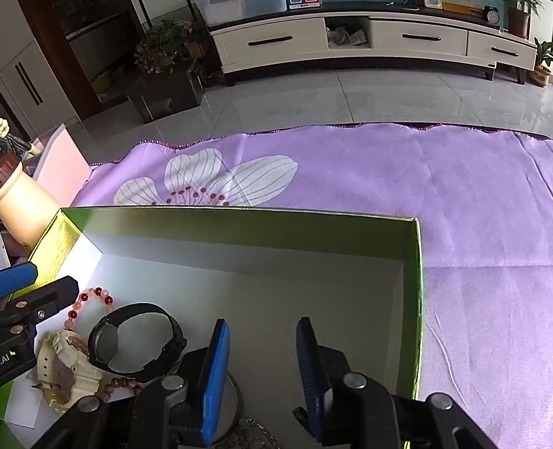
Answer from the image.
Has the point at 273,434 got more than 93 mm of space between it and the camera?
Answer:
Yes.
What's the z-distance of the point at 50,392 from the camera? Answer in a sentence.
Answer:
The point at 50,392 appears at a camera distance of 143 mm.
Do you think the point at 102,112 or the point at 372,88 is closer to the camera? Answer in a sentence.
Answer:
Of the point at 102,112 and the point at 372,88, nearest the camera position is the point at 372,88.
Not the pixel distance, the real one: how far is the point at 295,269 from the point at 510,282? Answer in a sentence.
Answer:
The point at 295,269 and the point at 510,282 sit about 170 mm from each other.
